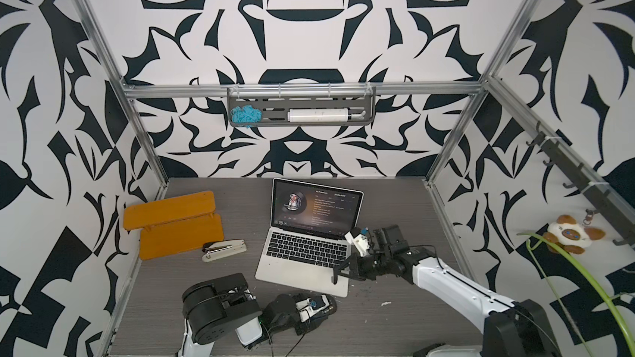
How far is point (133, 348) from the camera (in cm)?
80.6
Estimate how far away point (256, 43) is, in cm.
84.7
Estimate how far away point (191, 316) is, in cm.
49.7
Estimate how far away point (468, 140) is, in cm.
103.6
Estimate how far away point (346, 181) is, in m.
1.241
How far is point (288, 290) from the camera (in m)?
0.913
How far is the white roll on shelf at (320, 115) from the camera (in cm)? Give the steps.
True span ≈ 20.5 cm
Edges: (288, 115), (352, 115)
Span in the image = 352 - 288 = 64 px
Focal length ≈ 280 px
Distance from the camera = focal length * true span / span in the image = 280 * 20.5 / 64 = 89.7 cm
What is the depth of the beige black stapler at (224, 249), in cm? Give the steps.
True span ≈ 14.8 cm
Edges: (203, 252), (246, 246)
Span in the image = sqrt((246 - 203)^2 + (252 - 246)^2) = 43 px
Distance from the camera = focal length * true span / span in the image = 280 * 14.8 / 43 = 96.4 cm
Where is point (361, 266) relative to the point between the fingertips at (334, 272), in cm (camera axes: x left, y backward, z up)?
-5.8, 7.6, 3.5
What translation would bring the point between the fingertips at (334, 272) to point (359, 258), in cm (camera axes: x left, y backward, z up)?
-5.4, 6.9, 5.5
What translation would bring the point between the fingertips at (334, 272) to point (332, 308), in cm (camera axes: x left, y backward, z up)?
0.0, -2.4, -11.2
